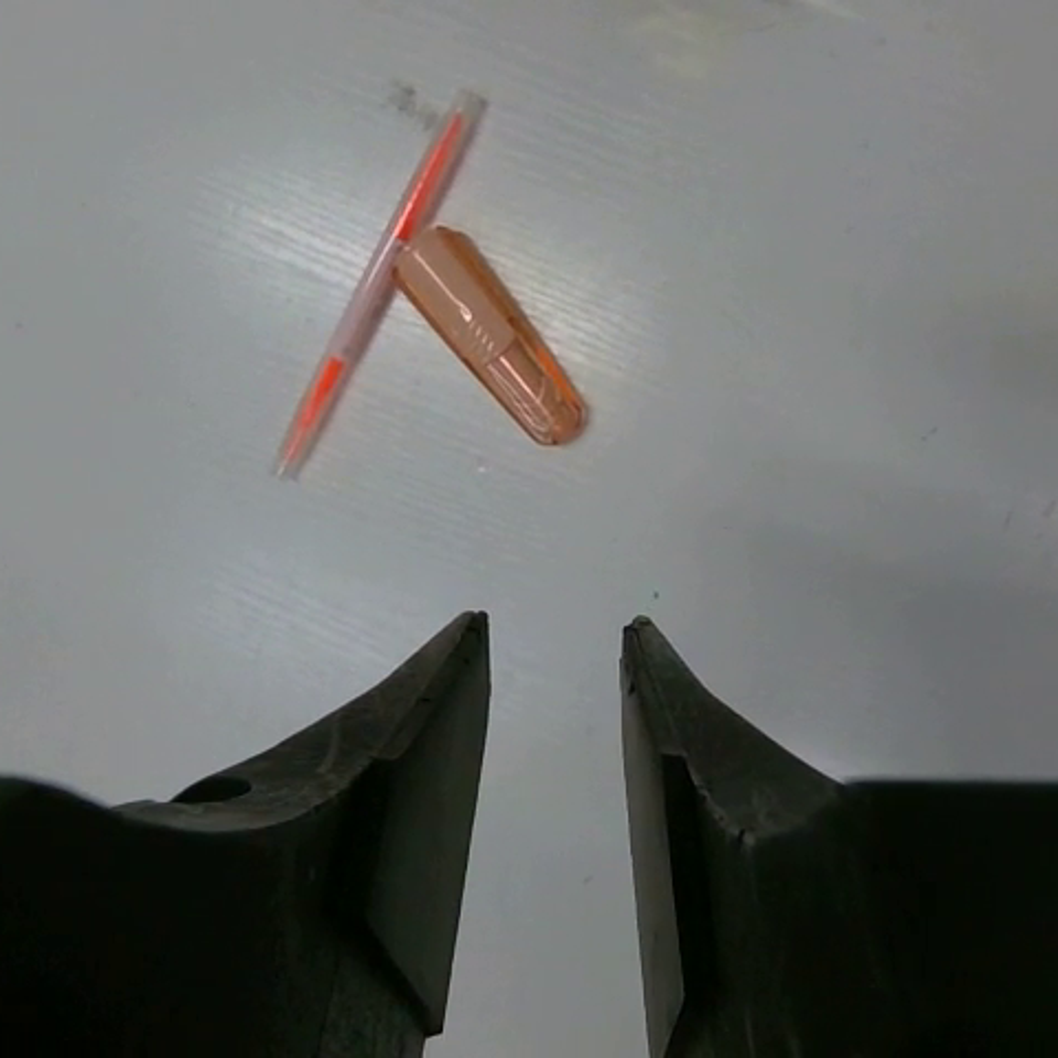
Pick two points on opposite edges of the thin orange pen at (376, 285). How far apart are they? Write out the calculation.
Physical size ≈ 15.3 cm
Edge pixels: (280, 475), (473, 96)
Size in the image = √((473 − 280)² + (475 − 96)²) = 425 px
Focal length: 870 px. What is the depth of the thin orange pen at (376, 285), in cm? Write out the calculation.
Depth = focal length × physical size / size in the image = 870 × 15.3 / 425 = 31.3 cm
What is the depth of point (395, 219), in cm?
30.0
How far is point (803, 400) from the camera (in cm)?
29.3
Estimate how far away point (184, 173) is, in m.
0.32
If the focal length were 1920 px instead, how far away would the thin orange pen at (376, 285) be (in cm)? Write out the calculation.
Depth = focal length × physical size / size in the image = 1920 × 15.3 / 425 = 69.1 cm
